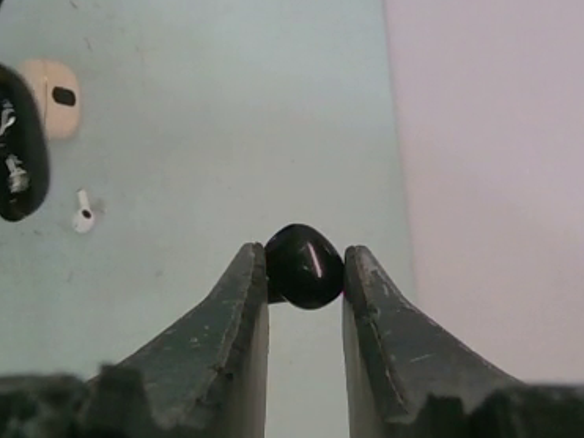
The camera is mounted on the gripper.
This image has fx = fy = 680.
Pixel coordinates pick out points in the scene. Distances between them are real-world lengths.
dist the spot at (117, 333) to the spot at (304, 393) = 213 mm
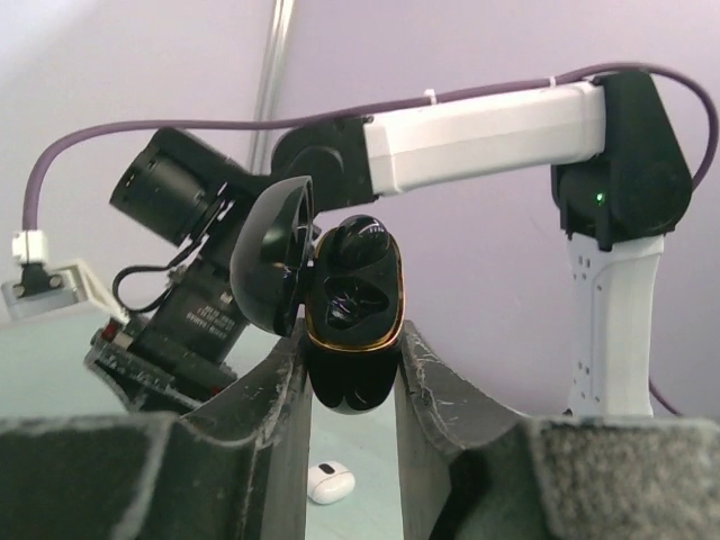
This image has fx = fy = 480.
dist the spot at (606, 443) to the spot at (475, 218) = 830 mm
